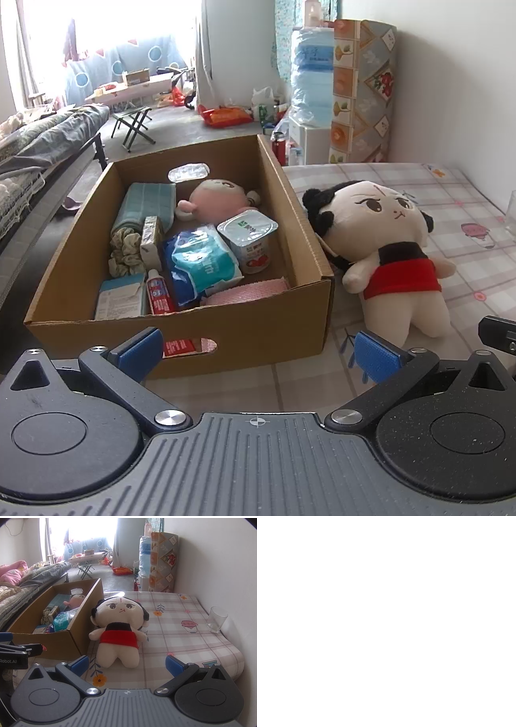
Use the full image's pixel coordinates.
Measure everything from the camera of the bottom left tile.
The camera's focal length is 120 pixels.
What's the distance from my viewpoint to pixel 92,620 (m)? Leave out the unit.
0.327
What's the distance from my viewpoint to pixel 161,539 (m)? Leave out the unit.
0.611
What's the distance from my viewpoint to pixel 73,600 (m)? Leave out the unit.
0.459
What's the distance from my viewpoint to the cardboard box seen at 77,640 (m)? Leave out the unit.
0.271
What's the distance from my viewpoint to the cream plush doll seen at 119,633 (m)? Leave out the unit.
0.281
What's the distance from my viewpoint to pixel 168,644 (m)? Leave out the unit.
0.344
